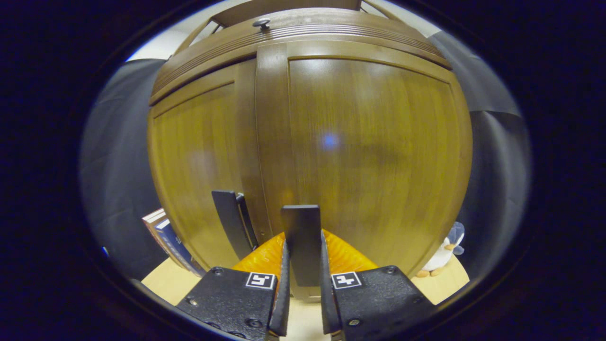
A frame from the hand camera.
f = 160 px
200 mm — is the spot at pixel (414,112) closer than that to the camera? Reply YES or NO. YES
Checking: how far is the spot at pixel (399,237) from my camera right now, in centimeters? 15.2 cm
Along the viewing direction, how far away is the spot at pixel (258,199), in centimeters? 14.9 cm
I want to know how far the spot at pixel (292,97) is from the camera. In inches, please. 4.7 in
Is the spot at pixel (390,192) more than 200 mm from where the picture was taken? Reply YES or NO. NO
